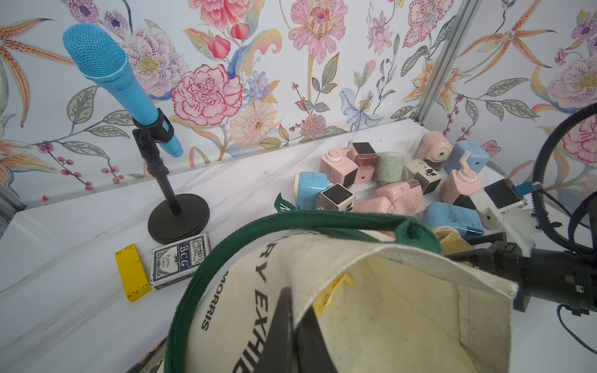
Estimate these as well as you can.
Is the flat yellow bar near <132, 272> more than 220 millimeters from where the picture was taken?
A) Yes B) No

A

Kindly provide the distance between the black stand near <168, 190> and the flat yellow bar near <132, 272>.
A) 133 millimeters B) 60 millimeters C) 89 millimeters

A

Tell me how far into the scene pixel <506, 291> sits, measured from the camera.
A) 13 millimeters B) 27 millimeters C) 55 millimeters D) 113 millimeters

D

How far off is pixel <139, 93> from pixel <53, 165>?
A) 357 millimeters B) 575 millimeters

A

